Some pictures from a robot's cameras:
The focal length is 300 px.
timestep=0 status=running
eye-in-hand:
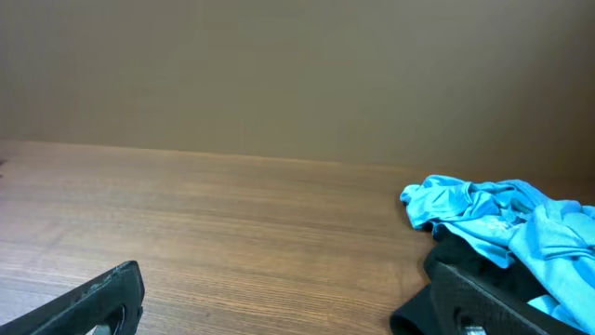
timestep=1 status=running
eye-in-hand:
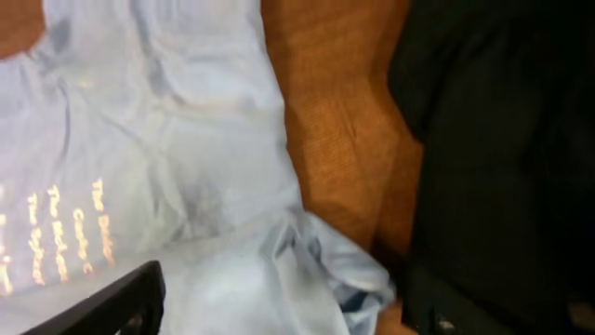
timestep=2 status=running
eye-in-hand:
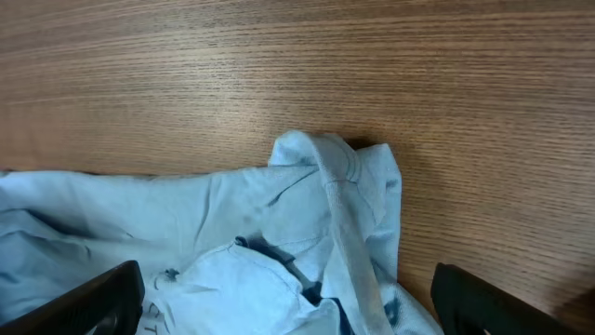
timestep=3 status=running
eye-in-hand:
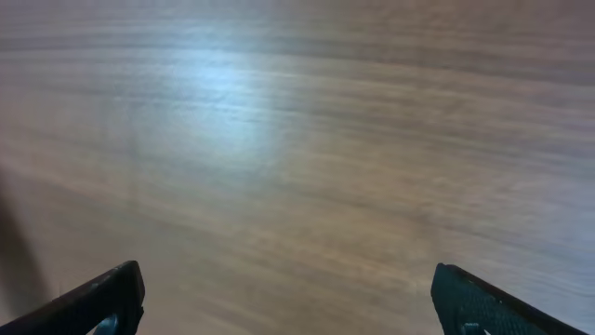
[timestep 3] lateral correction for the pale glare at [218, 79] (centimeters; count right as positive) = -6
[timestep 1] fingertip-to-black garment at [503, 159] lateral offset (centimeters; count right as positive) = 10
